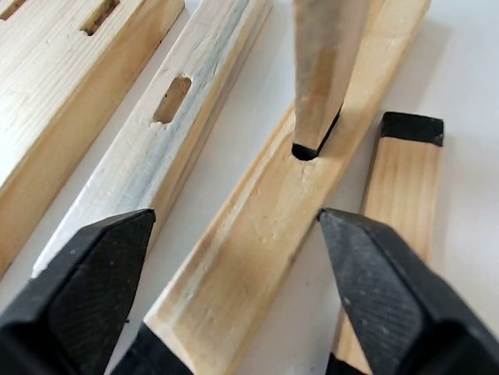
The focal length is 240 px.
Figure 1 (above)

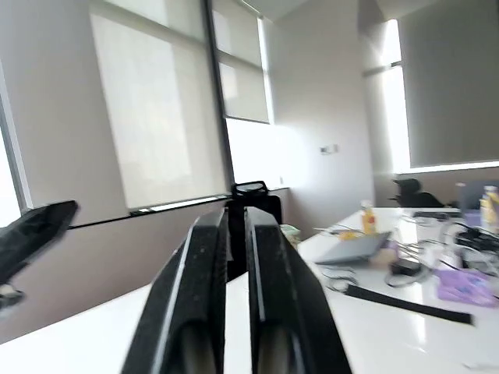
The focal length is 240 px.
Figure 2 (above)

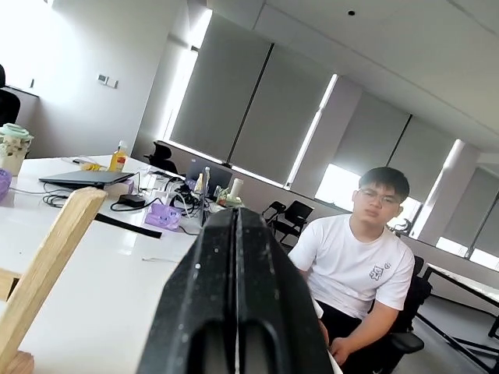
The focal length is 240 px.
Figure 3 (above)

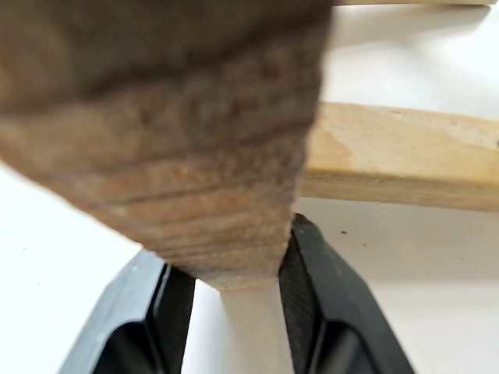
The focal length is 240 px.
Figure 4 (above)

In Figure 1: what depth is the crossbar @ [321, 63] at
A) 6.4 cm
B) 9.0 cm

A) 6.4 cm

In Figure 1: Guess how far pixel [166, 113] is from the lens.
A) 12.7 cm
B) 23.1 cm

A) 12.7 cm

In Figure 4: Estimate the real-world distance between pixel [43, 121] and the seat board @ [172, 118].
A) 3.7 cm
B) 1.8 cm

B) 1.8 cm

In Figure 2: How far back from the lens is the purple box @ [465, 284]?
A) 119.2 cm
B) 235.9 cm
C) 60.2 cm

C) 60.2 cm

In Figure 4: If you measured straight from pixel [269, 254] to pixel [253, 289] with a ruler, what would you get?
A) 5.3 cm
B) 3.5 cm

B) 3.5 cm

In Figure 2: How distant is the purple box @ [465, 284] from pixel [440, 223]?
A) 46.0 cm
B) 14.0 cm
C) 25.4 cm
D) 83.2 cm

D) 83.2 cm

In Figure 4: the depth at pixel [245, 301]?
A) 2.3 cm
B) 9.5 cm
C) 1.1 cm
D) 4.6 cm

B) 9.5 cm

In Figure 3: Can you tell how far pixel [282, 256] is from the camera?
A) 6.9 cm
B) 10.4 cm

A) 6.9 cm

